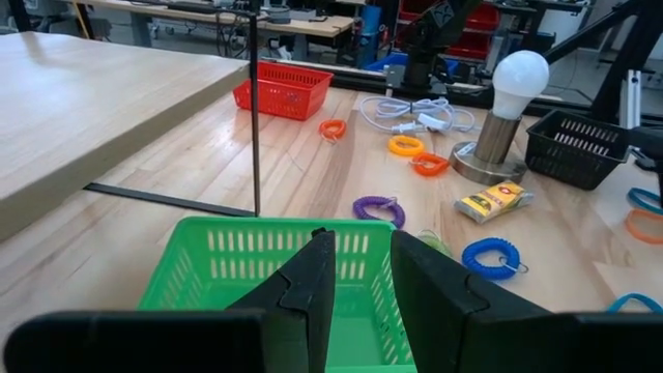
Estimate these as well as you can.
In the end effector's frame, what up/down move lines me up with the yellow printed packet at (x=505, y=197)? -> For the arm to point straight at the yellow printed packet at (x=505, y=197), its up/down shift in the tool frame is 3.1 inches down.
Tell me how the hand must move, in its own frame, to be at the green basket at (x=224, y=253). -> Looks like 3.6 inches left, 2.9 inches down and 4.7 inches forward.
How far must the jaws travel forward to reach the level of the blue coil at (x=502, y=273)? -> Approximately 6.0 inches.
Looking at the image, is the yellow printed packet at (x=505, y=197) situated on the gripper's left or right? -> Confirmed: right.
